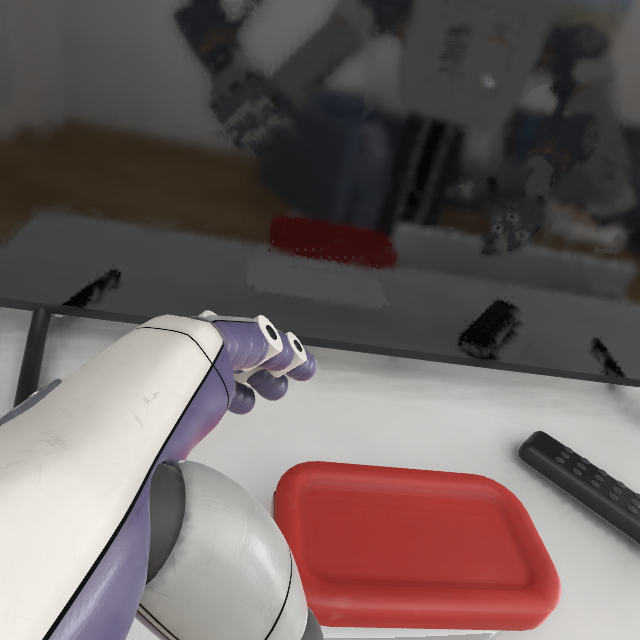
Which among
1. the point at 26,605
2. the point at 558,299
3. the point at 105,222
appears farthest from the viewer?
the point at 558,299

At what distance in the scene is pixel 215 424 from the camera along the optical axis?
12.5cm

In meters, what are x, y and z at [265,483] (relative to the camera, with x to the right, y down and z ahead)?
(-0.042, 0.127, 0.392)

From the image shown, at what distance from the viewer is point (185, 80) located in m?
0.362

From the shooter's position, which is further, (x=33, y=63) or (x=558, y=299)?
(x=558, y=299)

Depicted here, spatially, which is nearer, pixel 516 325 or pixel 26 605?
pixel 26 605

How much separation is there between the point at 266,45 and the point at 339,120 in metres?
0.073

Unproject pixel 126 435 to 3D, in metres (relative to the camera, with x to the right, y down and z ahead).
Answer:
(-0.035, 0.021, 0.090)

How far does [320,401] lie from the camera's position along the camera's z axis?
1.600 feet

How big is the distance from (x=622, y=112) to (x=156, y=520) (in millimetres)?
458

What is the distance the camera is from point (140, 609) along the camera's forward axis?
0.294 ft

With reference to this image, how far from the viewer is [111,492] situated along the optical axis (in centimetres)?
8.0

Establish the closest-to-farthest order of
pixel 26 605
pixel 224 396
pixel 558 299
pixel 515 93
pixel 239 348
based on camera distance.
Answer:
pixel 26 605 → pixel 224 396 → pixel 239 348 → pixel 515 93 → pixel 558 299

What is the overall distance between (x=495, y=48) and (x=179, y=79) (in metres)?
0.230

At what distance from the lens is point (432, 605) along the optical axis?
0.264 m

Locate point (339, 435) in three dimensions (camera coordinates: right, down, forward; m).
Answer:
(0.018, 0.104, 0.454)

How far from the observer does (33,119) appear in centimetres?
36.7

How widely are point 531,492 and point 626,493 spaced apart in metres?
0.079

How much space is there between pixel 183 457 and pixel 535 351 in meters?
0.490

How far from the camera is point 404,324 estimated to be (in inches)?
19.42

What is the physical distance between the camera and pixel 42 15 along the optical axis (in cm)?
33.4

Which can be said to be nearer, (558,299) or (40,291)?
(40,291)
